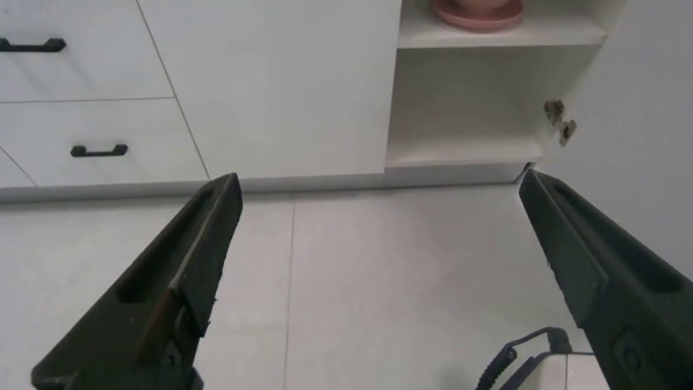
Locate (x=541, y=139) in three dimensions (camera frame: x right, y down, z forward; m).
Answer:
(0.459, -0.130, 0.902)

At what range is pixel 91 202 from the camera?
0.955 m

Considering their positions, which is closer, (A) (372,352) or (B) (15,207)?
(A) (372,352)

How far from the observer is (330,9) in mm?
598

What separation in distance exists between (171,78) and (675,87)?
80.3cm

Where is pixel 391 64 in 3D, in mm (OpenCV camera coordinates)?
(78, -227, 677)

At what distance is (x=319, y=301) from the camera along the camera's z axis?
0.790 m

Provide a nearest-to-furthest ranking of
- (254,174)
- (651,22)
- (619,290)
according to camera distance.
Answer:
(619,290) < (651,22) < (254,174)

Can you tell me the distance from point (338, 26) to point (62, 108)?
52.1 cm

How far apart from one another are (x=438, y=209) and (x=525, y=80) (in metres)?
0.382

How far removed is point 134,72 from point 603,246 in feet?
2.424

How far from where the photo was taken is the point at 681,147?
0.571m

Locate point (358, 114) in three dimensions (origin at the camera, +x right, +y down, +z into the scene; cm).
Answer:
(2.2, -15.6, 75.3)

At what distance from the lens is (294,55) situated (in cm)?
65.2

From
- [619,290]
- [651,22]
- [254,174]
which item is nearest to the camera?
[619,290]

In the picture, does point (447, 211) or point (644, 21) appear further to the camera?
point (447, 211)

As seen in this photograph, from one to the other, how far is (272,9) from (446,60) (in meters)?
0.675

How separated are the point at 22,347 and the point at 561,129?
3.829 ft

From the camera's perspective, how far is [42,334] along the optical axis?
752 mm

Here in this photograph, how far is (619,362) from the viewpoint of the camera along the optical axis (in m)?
0.082

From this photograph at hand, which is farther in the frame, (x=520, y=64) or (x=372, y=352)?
(x=520, y=64)

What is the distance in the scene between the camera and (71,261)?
0.853 meters

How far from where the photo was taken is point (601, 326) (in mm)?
87
